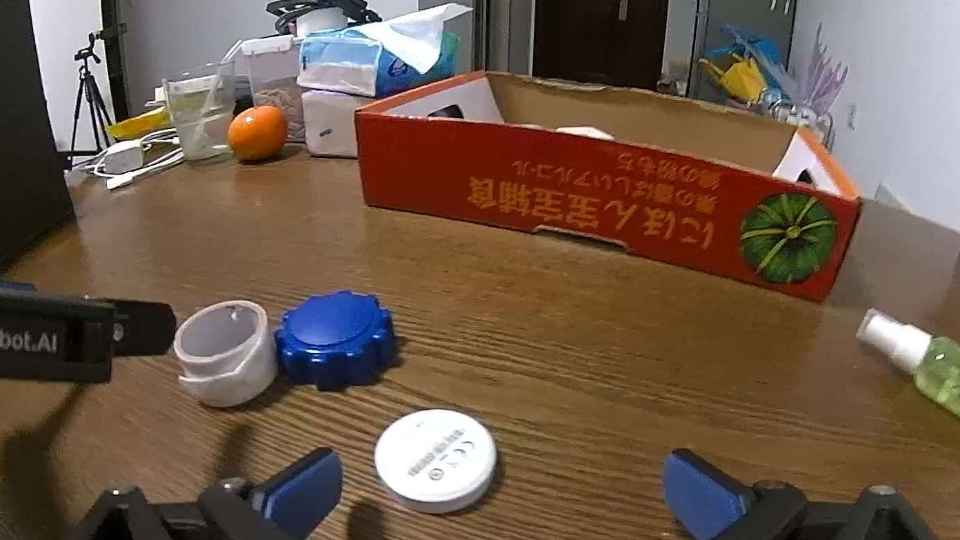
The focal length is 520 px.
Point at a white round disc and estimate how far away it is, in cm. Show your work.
Position in the image: (436, 461)
Edge pixels: (374, 467), (498, 456)
Size in pixels = √((498 - 374)² + (467 - 456)²) = 124 px
True size ≈ 4.1 cm
Depth = focal length · true size / size in pixels = 520 · 4.1 / 124 = 17.2 cm
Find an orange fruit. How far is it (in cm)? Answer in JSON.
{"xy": [258, 133], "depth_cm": 43.4}
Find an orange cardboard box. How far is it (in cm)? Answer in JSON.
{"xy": [608, 201], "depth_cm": 28.6}
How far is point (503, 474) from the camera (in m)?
0.17
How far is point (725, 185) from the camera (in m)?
0.26
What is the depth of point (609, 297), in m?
0.27
